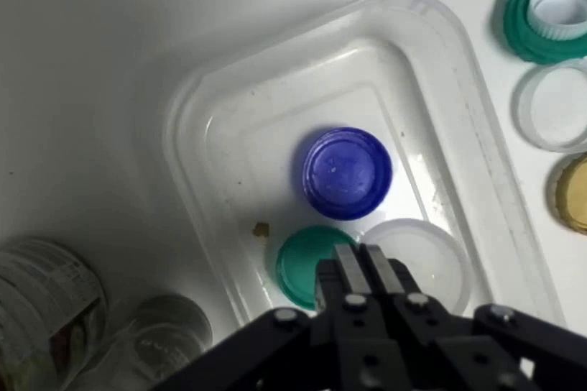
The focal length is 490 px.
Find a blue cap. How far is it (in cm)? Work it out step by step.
Position in the image: (346, 175)
Edge pixels: (347, 127), (347, 220)
Apparent size = 220 - 127 = 93 px
Actual size ≈ 4.1 cm
Depth = focal length · actual size / apparent size = 490 · 4.1 / 93 = 21.6 cm
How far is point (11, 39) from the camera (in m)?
0.220
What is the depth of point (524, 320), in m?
0.119
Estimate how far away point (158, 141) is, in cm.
22.6
